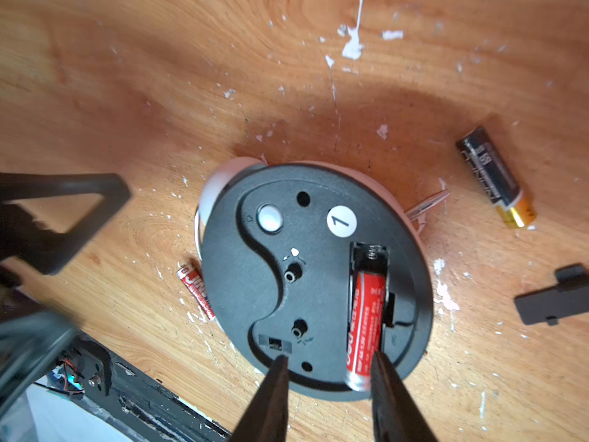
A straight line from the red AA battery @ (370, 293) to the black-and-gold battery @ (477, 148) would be 79mm long.
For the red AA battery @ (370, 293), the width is 14mm.
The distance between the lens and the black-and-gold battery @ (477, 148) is 122mm.
